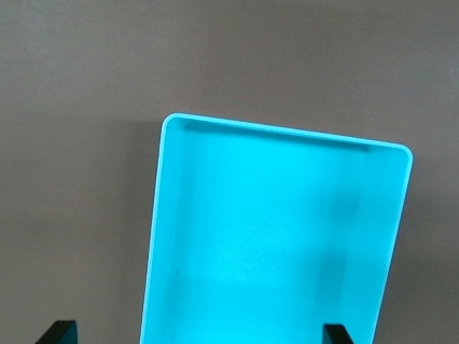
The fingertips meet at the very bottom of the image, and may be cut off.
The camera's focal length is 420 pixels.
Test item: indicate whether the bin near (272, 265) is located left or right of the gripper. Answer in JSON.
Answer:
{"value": "right"}
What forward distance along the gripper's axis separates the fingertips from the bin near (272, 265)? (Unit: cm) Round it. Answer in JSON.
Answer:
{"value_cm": 33}
